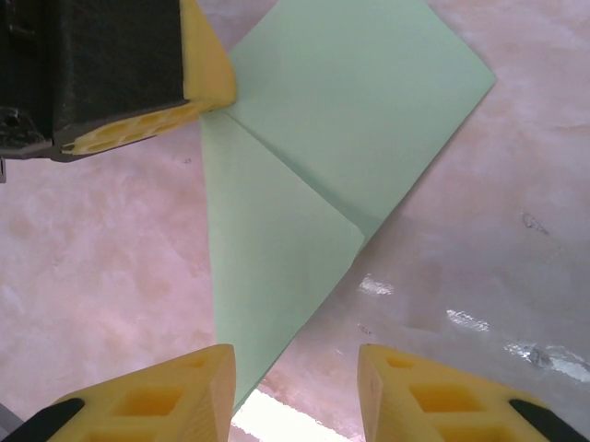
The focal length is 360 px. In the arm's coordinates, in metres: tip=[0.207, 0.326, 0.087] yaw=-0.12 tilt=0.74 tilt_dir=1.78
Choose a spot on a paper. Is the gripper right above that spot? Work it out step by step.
Paper: at (373, 106)
Going straight down, the gripper lands at: (344, 340)
Offset right in the image ≈ 0.020 m
Offset up in the image ≈ 0.108 m
Image right, in the arm's axes = (cos(yaw), sin(yaw)) = (cos(-0.12), sin(-0.12)) = (0.993, -0.120)
Image up, in the arm's axes = (-sin(yaw), cos(yaw)) = (0.120, 0.993)
Move = offset right * image right + offset up * image up = 0.020 * (0.993, -0.120) + 0.108 * (0.120, 0.993) = (0.033, 0.105) m
Goal = tip + move = (0.207, 0.326) + (0.033, 0.105) = (0.240, 0.431) m
Length of the move = sqrt(0.033^2 + 0.105^2) = 0.110 m
Lined up (within 0.02 m)? 0.110 >= 0.02, so no
